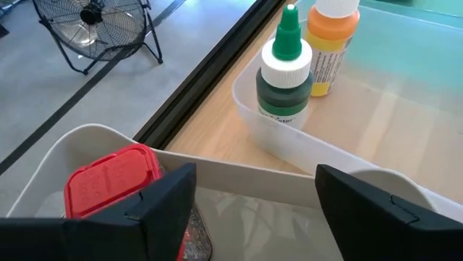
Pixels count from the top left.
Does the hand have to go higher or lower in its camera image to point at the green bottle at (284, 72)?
up

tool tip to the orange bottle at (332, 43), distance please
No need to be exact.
117 millimeters

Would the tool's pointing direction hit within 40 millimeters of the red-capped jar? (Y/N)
N

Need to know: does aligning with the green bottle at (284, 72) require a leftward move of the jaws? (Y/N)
N

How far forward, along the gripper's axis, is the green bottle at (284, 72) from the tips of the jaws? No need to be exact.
27 millimeters

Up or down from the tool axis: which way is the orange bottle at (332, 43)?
up

